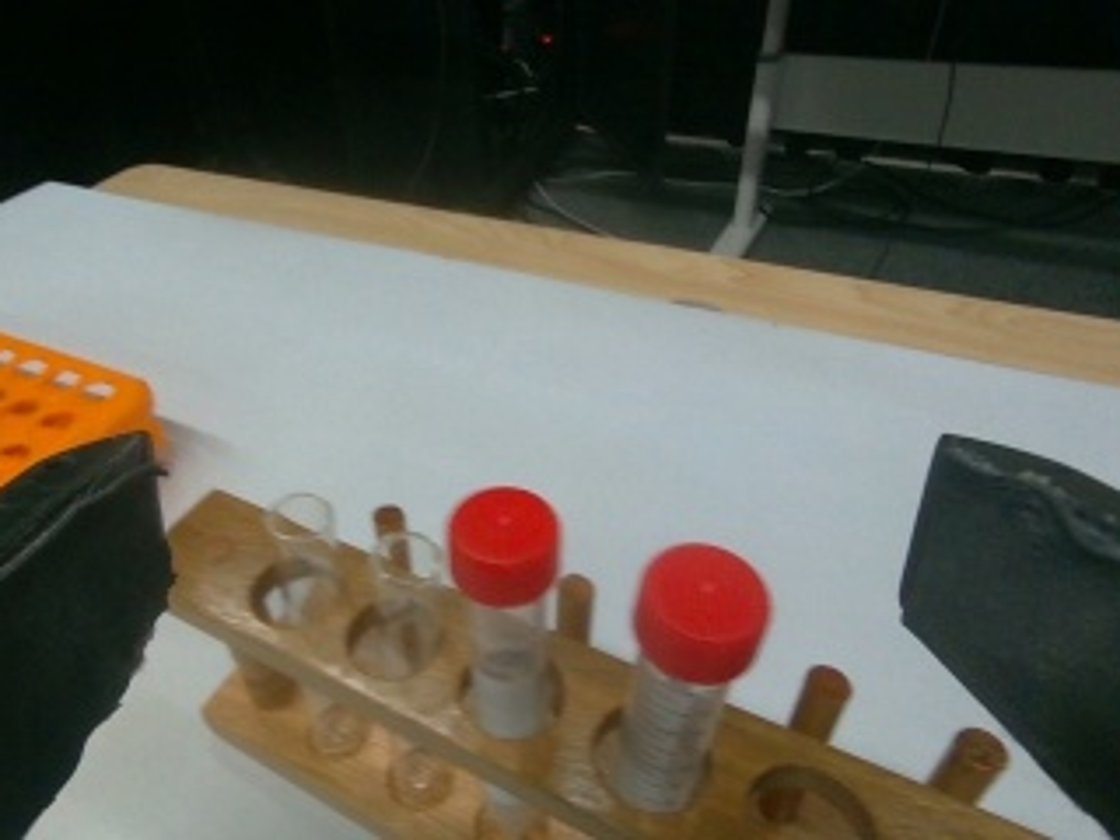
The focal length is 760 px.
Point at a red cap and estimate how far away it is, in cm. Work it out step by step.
Location: (502, 523)
Edge pixels: (504, 488), (504, 603)
Size in the image = 603 - 488 = 115 px
Physical size ≈ 2.1 cm
Depth = focal length * physical size / size in the image = 760 * 2.1 / 115 = 13.9 cm
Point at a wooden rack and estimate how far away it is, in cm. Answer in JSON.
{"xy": [785, 789], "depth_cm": 14.5}
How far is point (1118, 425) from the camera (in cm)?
32.2
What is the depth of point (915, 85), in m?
1.41
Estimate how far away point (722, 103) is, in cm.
200.9
